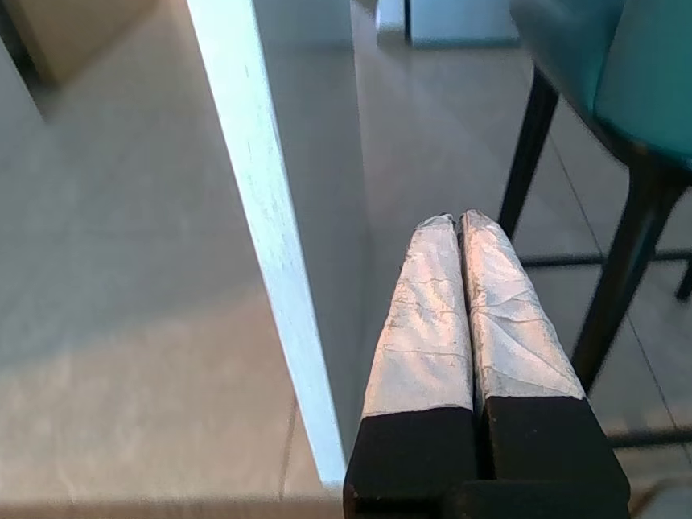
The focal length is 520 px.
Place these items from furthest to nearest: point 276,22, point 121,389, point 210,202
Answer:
point 210,202 > point 121,389 > point 276,22

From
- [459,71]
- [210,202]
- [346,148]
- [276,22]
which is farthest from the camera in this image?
[459,71]

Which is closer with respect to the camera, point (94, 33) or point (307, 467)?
point (307, 467)

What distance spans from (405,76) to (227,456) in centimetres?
144.2

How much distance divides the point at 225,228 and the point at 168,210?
0.560ft

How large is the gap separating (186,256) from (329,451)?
64.2 centimetres

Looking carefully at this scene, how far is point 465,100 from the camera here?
167.6cm

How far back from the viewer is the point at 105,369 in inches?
38.60

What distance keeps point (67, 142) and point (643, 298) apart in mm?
1594

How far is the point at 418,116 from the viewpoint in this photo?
5.325ft

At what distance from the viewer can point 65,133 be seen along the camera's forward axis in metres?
1.663

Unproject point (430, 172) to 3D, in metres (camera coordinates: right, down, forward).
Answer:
(0.228, -0.233, 1.382)

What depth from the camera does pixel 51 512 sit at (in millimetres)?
812

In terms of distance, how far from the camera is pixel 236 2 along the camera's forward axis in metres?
0.334

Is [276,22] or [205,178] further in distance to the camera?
[205,178]

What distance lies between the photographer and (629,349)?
899 mm

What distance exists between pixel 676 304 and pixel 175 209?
114.5 centimetres

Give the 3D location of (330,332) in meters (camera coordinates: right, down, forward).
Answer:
(-0.017, 0.086, 0.625)

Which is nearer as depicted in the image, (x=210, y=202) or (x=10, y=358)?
(x=10, y=358)

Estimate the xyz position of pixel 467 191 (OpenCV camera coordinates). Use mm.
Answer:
(313, -176, 1313)

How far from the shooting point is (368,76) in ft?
6.146

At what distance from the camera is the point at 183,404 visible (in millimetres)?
908

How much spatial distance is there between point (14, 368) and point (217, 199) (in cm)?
55.6
